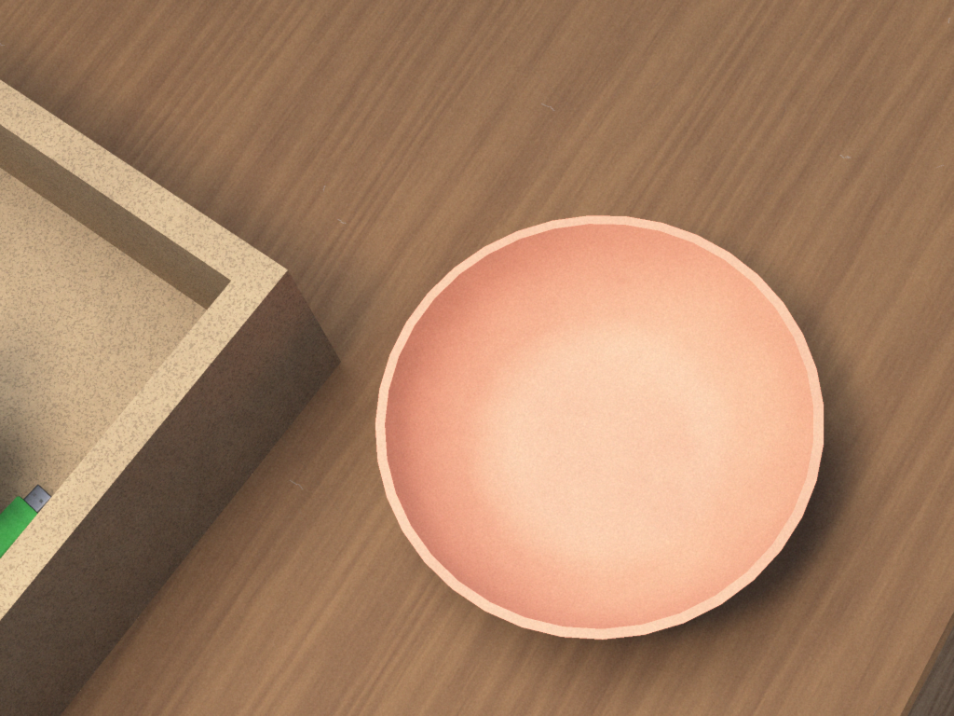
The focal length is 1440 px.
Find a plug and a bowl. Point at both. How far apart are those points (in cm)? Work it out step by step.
Plug: pixel (20, 516), depth ≈ 48.6 cm
Bowl: pixel (599, 427), depth ≈ 47.6 cm
Difference in the image plane ≈ 19.6 cm
Depth difference = 48.6 - 47.6 = 1.0 cm
Distance = sqrt(difference in the image plane^2 + depth difference^2) = sqrt(19.6^2 + 1.0^2) = 19.6 cm
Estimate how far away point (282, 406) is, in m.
0.48
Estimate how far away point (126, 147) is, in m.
0.54
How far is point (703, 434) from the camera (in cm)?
47.0
